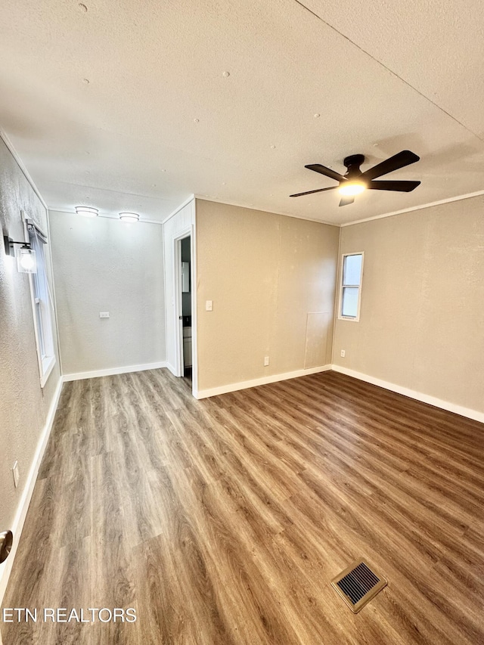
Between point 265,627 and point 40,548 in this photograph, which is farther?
point 40,548

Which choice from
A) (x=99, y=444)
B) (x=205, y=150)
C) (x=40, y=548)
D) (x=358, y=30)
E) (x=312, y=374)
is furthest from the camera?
(x=312, y=374)

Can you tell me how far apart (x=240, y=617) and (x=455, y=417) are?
3328mm

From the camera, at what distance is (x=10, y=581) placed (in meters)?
1.35

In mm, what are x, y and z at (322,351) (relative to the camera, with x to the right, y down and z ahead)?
(1498, 535, 4766)

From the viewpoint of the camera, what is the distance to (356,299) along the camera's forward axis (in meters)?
4.46

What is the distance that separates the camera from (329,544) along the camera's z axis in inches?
62.7

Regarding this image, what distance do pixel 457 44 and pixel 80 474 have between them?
3.60m

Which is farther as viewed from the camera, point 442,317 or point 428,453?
point 442,317

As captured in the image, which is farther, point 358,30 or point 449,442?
point 449,442

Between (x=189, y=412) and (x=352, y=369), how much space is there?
9.75 ft

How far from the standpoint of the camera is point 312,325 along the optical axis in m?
4.54

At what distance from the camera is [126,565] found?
4.75ft

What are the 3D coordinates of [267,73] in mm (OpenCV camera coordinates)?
(135, -1329, 1368)

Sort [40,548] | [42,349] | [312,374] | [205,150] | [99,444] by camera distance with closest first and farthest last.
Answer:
[40,548], [205,150], [99,444], [42,349], [312,374]

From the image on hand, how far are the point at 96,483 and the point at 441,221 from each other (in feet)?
15.5

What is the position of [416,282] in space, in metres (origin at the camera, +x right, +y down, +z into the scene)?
(2.45, -0.56, 3.61)

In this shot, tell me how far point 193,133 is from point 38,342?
2412mm

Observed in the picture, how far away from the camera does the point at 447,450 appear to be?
8.36 feet

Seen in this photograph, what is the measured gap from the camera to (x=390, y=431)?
9.35ft

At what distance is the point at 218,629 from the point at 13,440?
159cm

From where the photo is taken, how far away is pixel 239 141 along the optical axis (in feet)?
6.59

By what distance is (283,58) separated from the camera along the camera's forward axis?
1.28 metres
